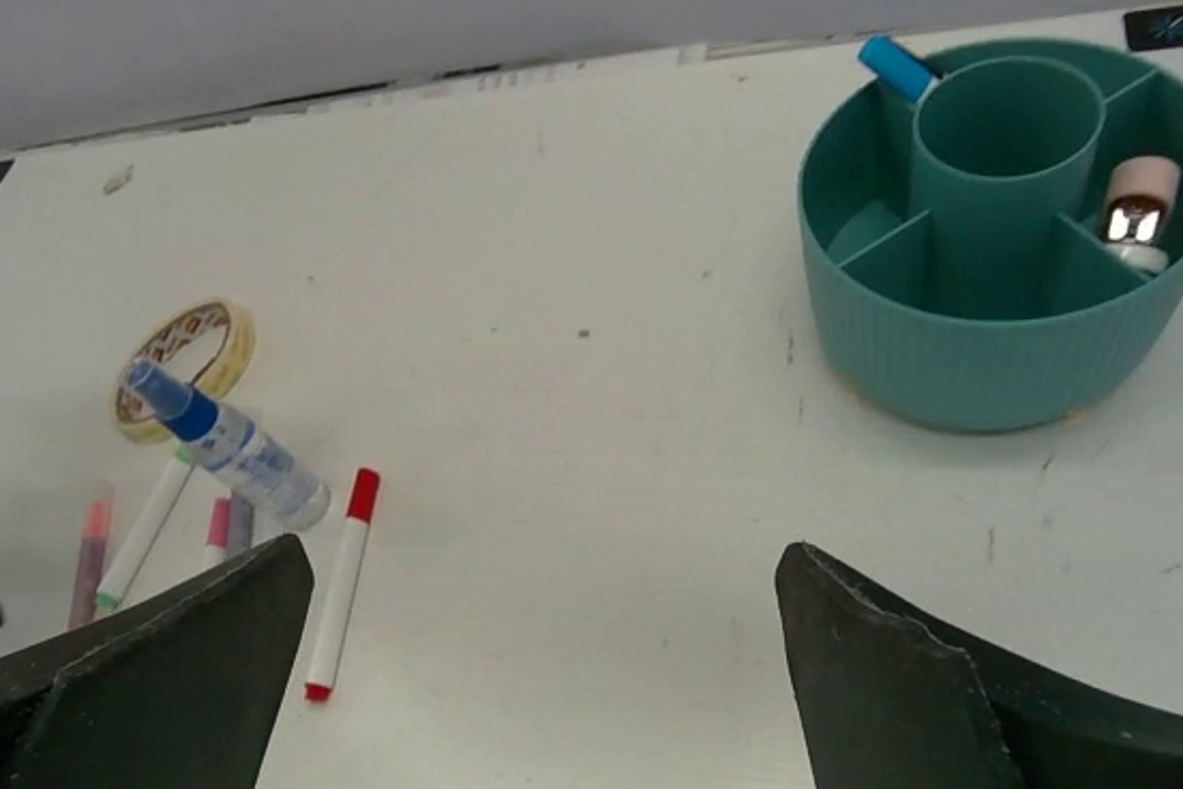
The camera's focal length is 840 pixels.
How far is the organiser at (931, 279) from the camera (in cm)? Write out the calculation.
Physical size: about 16.1 cm
Edges: (994, 44), (1047, 419)
Size in pixels = sqrt((1047 - 994)^2 + (419 - 44)^2) = 379 px
Distance from the camera = focal length * physical size / size in pixels = 840 * 16.1 / 379 = 35.7 cm
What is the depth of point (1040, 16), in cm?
51.2
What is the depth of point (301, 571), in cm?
15.0
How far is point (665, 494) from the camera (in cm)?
40.0
